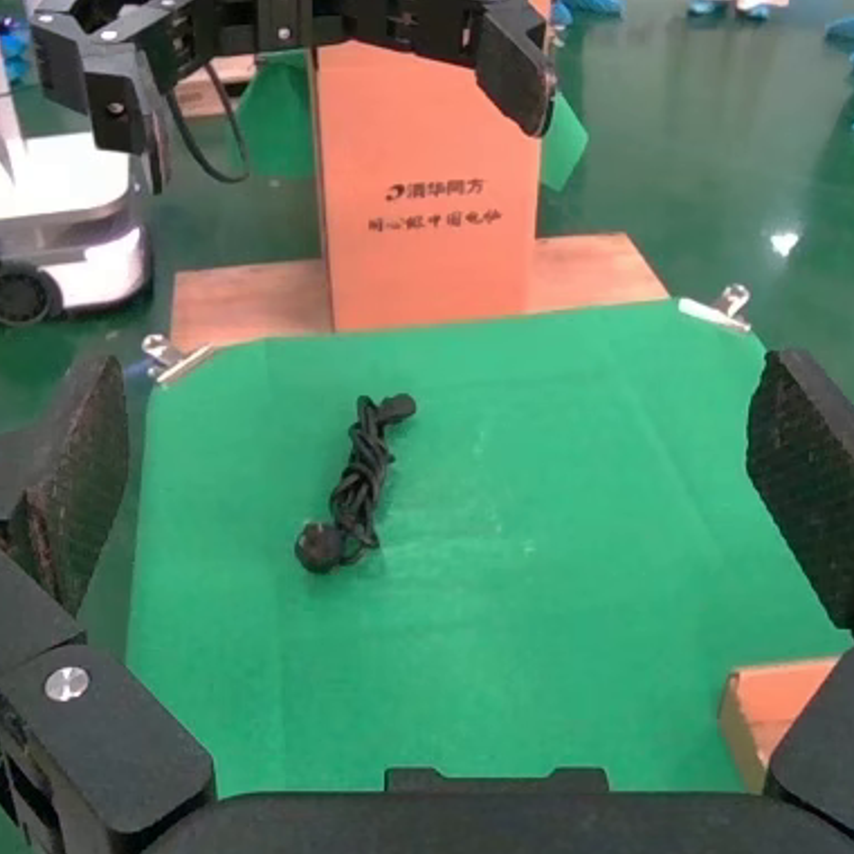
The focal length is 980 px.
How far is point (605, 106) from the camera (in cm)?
339.8
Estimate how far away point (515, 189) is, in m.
1.892
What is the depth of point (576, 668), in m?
0.667
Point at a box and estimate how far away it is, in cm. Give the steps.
Position in the image: (425, 156)
Edges: (320, 188), (538, 178)
Size in the image = sqrt((538 - 320)^2 + (188 - 178)^2) = 218 px
Physical size: about 41.8 cm
Distance = focal length * physical size / size in the image = 980 * 41.8 / 218 = 187.9 cm
